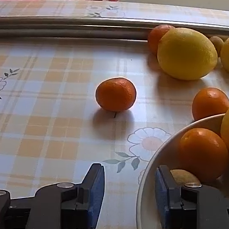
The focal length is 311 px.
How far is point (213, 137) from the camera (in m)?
0.21
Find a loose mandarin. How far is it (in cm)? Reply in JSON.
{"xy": [116, 94], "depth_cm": 26.5}
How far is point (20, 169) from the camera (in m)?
0.22
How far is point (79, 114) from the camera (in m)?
0.28
